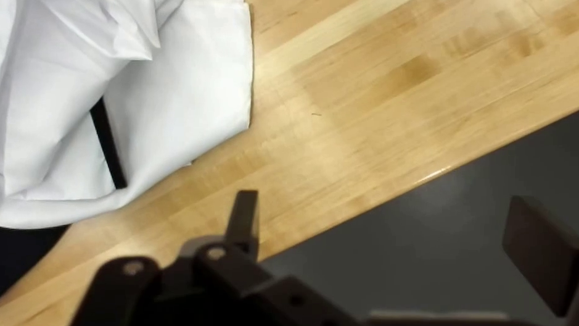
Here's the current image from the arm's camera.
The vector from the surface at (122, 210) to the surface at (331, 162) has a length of 25.6 cm.
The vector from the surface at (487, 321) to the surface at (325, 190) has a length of 41.4 cm.
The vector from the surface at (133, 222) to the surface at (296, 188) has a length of 20.2 cm.
